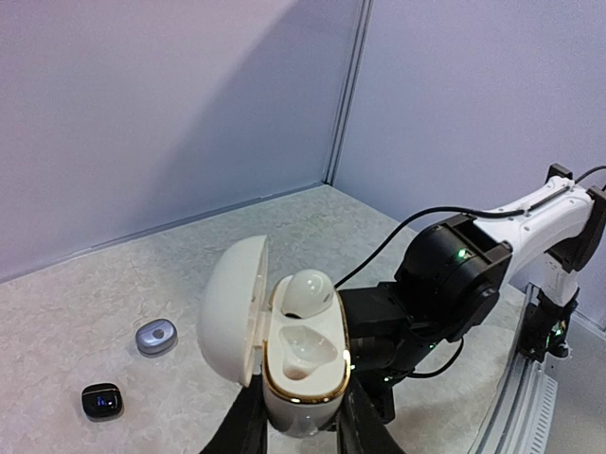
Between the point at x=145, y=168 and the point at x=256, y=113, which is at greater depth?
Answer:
The point at x=256, y=113
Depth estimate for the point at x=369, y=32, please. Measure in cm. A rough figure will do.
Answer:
87 cm
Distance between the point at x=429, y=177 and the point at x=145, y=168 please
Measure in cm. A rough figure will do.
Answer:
75 cm
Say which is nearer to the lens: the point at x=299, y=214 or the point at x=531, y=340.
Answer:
The point at x=531, y=340
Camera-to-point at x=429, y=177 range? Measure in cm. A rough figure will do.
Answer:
88 cm
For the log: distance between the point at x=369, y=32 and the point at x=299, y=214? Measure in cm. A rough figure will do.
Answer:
61 cm
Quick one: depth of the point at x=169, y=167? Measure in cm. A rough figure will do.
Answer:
65 cm
